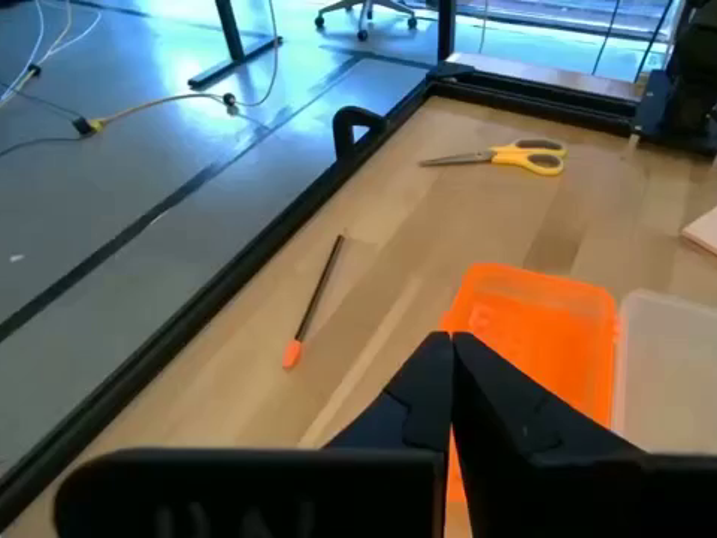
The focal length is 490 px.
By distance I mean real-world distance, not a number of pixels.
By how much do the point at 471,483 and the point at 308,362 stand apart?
0.351m

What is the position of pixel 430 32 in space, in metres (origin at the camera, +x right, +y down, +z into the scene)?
(0.504, -1.620, 3.278)

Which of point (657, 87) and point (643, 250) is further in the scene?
point (657, 87)

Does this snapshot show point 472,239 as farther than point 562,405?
Yes

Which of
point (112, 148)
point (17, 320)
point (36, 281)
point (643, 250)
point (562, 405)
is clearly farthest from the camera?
point (112, 148)

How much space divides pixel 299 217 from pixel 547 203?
287mm

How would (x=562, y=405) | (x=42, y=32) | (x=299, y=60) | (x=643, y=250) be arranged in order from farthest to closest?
1. (x=42, y=32)
2. (x=299, y=60)
3. (x=643, y=250)
4. (x=562, y=405)

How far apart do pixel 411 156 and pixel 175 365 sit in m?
0.384

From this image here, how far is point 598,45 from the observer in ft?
8.763

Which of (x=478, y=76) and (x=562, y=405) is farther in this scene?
(x=478, y=76)

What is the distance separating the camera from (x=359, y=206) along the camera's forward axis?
57.1 cm

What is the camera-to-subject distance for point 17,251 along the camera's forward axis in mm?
1947

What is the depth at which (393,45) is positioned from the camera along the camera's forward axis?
318.6 cm

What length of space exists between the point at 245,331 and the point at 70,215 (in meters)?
1.961

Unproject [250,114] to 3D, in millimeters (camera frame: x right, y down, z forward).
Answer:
(-561, -816, 2625)

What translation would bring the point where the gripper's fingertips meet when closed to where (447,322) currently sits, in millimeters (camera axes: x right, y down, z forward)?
(55, 24, 295)

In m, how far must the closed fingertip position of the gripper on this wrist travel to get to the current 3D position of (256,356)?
0.349

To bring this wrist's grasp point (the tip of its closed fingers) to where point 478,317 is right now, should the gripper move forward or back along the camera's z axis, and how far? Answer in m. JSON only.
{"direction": "forward", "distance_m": 0.315}

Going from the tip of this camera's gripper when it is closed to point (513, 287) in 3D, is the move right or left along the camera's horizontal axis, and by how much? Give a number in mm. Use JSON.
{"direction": "right", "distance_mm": 124}

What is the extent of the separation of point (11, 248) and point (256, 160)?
1.004 meters

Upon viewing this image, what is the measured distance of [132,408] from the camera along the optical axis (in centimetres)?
40.8

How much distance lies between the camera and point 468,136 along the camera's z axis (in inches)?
26.13

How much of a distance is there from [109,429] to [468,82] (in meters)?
0.666

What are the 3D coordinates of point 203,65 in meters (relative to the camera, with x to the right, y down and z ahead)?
(-0.940, -1.258, 3.090)

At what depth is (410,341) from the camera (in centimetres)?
43.1

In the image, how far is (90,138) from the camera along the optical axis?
2.526 m

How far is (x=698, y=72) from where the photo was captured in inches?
21.36
